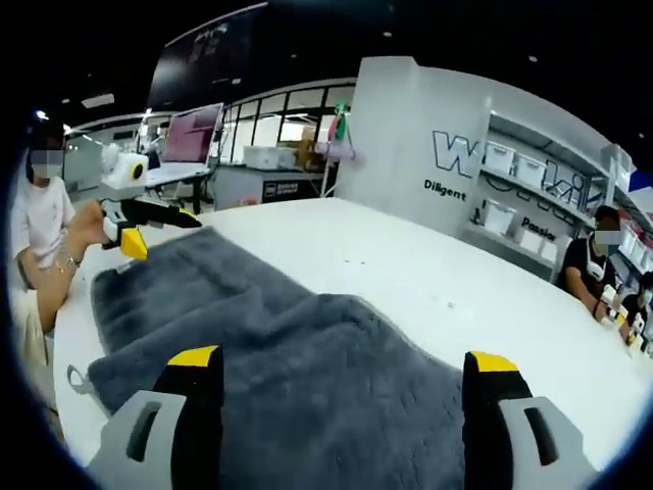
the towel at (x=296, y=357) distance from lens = 0.21 m.
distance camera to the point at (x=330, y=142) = 2.08 m.
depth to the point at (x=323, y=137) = 3.47 m.
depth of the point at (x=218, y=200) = 2.58 m.
